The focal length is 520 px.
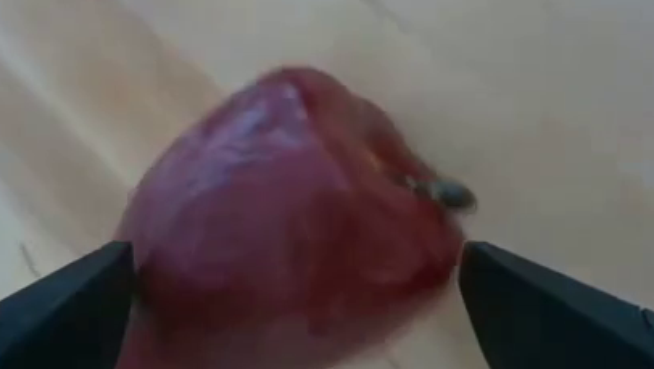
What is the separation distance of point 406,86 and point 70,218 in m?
0.118

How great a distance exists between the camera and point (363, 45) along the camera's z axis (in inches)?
5.51

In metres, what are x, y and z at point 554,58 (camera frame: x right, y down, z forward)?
(0.052, -0.029, 0.127)

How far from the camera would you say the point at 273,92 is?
0.106 meters

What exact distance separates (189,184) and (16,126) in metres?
0.112

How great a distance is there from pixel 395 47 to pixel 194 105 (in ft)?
0.201

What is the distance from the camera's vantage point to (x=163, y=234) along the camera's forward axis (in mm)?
103

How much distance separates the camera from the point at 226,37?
0.151 metres

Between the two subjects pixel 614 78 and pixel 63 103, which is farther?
pixel 63 103

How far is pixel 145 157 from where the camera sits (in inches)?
6.30

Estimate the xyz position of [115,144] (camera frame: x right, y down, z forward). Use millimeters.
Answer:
(-69, -13, 164)

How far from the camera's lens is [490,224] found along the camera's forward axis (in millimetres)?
132

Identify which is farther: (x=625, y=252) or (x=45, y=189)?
(x=45, y=189)

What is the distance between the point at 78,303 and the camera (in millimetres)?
74

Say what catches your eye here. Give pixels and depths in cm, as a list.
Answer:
- maroon fruit (289,234): 9.8 cm

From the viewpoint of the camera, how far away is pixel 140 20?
0.160 metres

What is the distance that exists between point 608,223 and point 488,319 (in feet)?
0.143

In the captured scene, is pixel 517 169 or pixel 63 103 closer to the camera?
pixel 517 169
